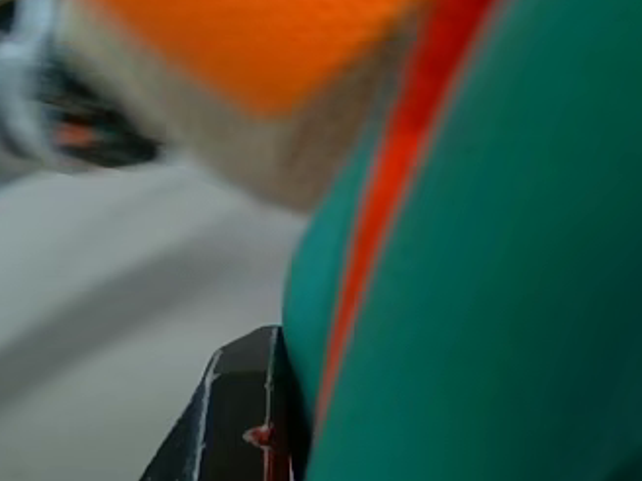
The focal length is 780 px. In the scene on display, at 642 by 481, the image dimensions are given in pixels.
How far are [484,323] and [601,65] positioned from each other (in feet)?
0.057

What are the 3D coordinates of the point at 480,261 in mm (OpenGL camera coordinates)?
(10, -1, -50)

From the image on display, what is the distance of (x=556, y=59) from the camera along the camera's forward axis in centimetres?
4.7

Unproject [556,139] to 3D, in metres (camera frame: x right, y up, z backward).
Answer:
(0.014, 0.006, -0.048)

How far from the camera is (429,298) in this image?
0.052 metres

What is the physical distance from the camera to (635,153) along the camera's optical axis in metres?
0.047

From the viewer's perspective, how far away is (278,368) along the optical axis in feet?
0.267

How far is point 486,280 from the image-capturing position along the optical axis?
0.050 m

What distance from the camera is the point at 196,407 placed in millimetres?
76

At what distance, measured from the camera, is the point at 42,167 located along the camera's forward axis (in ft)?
1.142

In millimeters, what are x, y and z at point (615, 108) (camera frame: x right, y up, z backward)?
(17, 8, -47)

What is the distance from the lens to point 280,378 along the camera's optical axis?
0.080 meters

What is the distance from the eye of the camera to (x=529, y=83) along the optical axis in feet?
0.157
